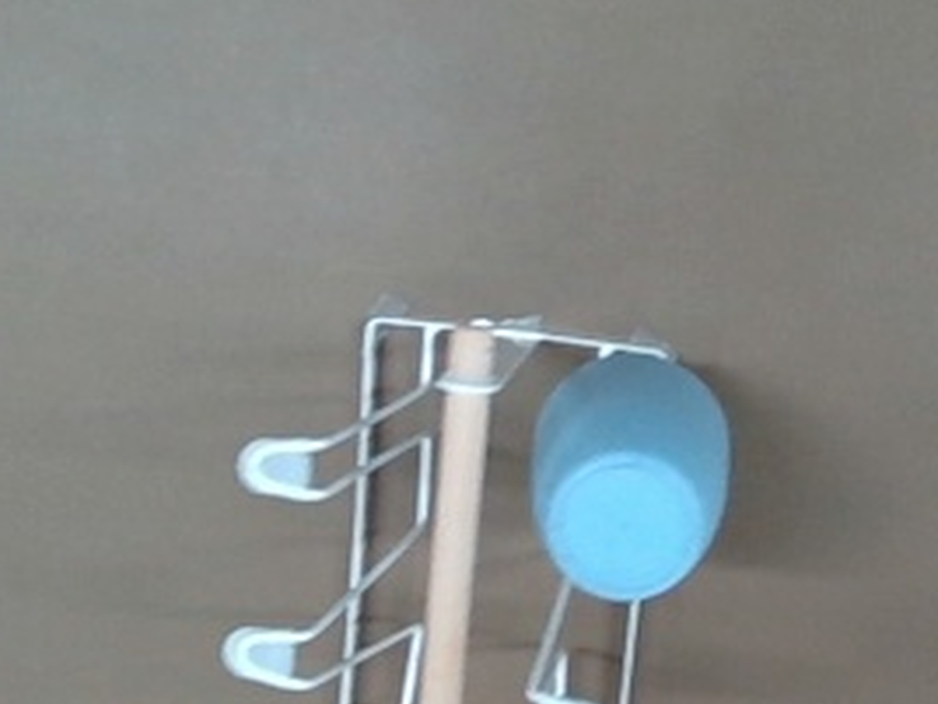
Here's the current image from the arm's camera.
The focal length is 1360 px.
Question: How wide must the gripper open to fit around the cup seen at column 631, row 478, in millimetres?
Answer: about 67 millimetres

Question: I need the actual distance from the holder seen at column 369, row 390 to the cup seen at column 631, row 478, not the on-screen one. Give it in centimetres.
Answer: about 20.0 centimetres

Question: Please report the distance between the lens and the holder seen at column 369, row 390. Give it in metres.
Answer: about 0.605 metres

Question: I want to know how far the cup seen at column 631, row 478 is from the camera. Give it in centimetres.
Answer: about 44.3 centimetres

